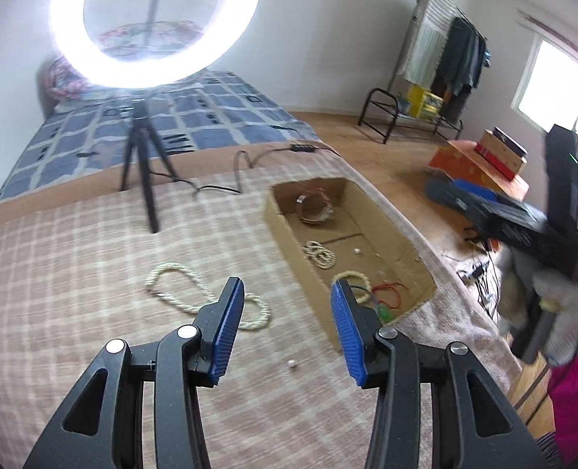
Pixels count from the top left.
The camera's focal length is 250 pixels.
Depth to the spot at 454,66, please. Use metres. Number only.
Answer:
1.411
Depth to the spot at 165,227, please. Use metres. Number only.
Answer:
0.358
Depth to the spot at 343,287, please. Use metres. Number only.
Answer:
0.110
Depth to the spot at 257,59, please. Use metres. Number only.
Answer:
1.336
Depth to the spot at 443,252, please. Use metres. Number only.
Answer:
0.992
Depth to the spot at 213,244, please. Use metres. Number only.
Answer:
0.357
